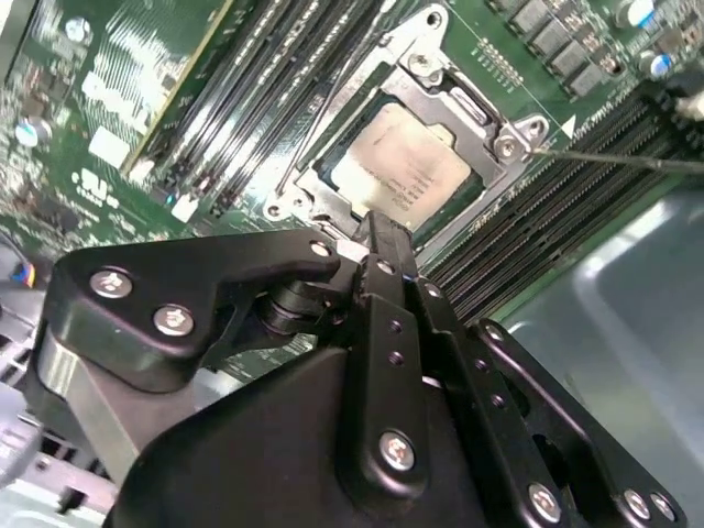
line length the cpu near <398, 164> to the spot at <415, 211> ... 0.8 in
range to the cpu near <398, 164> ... 6.7 in
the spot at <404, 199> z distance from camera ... 7.0 in
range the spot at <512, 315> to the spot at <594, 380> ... 2.2 in
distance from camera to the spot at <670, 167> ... 6.7 in
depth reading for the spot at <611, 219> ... 7.3 in
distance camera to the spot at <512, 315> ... 8.4 in
